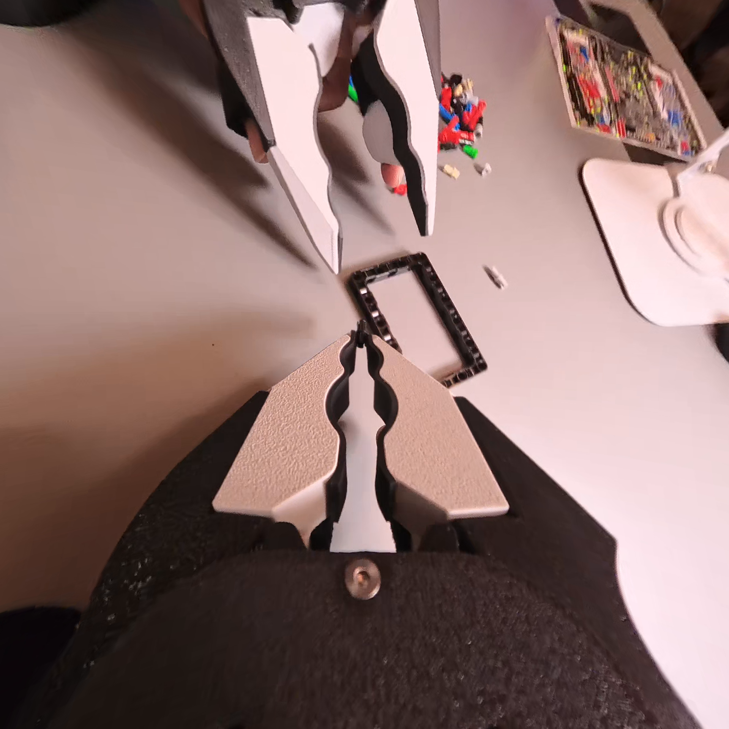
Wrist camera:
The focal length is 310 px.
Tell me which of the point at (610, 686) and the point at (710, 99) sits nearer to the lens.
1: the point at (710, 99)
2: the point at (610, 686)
2
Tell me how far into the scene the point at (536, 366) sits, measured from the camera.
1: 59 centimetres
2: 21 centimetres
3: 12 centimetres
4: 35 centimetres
2
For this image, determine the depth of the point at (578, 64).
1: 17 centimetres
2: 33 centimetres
2
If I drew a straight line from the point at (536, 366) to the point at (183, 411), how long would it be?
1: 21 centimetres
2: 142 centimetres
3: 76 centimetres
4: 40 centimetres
1
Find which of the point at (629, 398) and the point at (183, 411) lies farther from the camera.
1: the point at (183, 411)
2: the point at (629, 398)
2
